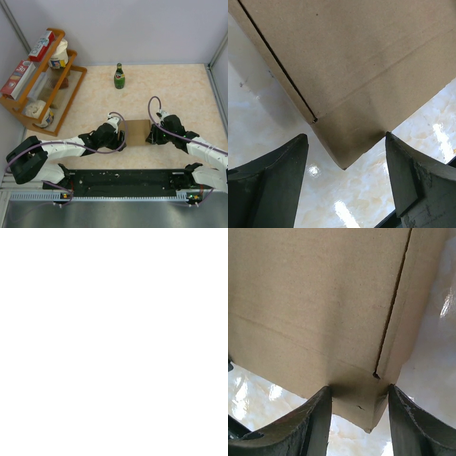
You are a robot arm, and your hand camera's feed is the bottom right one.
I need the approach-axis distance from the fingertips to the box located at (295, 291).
1.6 inches
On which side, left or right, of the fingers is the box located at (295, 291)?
Left
